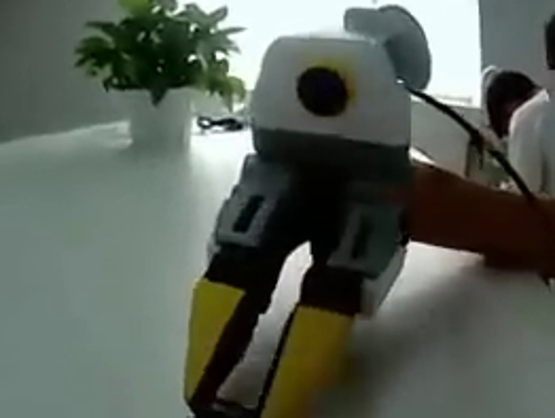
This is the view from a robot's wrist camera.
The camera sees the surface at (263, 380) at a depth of 18.4cm.
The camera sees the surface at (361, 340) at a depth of 22.1cm.
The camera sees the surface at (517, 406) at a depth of 16.9cm.
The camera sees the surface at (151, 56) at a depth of 84.6cm.
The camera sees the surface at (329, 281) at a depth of 17.4cm.
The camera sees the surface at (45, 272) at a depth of 27.1cm.
